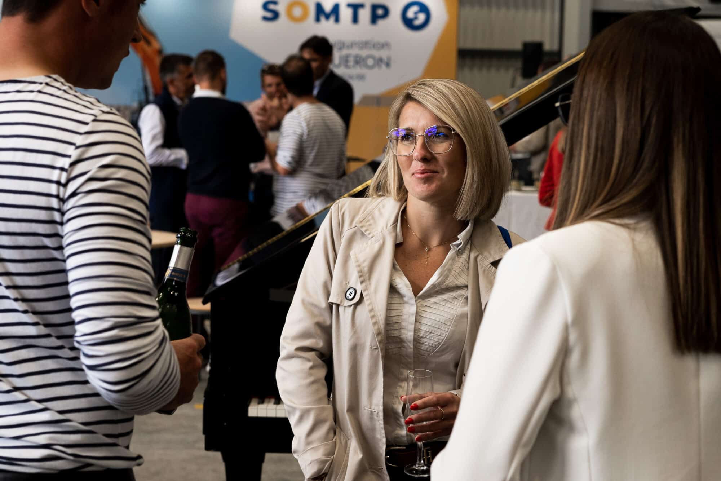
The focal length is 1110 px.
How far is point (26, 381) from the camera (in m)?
1.565
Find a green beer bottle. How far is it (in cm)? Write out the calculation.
Location: (176, 287)
Edges: (172, 339), (184, 227)
Size in pixels = √((184 - 172)² + (339 - 227)²) = 113 px
Real size ≈ 19.7 cm
Depth = focal length × real size / size in pixels = 1110 × 19.7 / 113 = 193.5 cm
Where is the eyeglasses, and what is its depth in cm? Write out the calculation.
Location: (429, 136)
Edges: (388, 141), (457, 132)
Size in pixels = √((457 - 388)² + (141 - 132)²) = 70 px
Real size ≈ 14.1 cm
Depth = focal length × real size / size in pixels = 1110 × 14.1 / 70 = 223.6 cm
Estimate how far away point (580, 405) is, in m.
1.515
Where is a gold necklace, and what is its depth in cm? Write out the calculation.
Location: (424, 243)
Edges: (408, 229), (444, 244)
Size in pixels = √((444 - 408)² + (244 - 229)²) = 39 px
Real size ≈ 8.0 cm
Depth = focal length × real size / size in pixels = 1110 × 8.0 / 39 = 227.7 cm
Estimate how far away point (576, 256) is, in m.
1.500
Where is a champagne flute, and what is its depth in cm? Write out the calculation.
Location: (413, 395)
Edges: (417, 476), (419, 369)
Size in pixels = √((419 - 417)² + (476 - 369)²) = 107 px
Real size ≈ 20.2 cm
Depth = focal length × real size / size in pixels = 1110 × 20.2 / 107 = 209.6 cm
